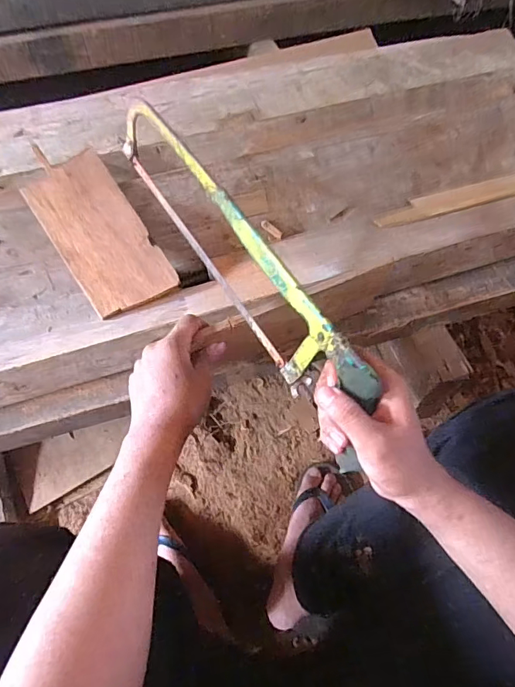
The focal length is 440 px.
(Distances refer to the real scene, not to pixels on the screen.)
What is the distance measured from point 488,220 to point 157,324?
0.50m

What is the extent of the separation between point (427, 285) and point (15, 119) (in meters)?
0.76

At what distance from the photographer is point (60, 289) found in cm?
61.3

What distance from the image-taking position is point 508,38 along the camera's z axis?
84.6 cm

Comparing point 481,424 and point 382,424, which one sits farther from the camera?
point 481,424

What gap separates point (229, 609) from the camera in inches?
26.52

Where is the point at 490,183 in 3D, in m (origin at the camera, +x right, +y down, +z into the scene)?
(0.381, -0.260, 0.721)

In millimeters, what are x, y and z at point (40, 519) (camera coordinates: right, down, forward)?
(-355, 288, 718)

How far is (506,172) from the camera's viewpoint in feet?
2.42

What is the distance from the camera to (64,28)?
0.92 meters

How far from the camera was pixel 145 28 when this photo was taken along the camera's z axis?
3.170 ft

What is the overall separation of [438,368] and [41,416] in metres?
0.52

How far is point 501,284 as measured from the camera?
2.075 ft

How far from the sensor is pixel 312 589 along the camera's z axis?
23.19 inches

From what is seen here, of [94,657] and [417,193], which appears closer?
[94,657]

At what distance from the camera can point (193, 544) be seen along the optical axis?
70.7cm

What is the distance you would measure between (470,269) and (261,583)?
57.7 centimetres

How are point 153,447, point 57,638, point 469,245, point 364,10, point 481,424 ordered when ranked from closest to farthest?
point 57,638
point 153,447
point 481,424
point 469,245
point 364,10

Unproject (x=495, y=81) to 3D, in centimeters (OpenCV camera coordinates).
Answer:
(39.5, -43.3, 73.5)

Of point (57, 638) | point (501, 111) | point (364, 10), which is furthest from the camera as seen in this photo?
point (364, 10)

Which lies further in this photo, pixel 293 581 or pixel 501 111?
pixel 501 111

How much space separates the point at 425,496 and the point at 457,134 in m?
0.61

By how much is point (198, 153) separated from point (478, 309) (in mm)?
625
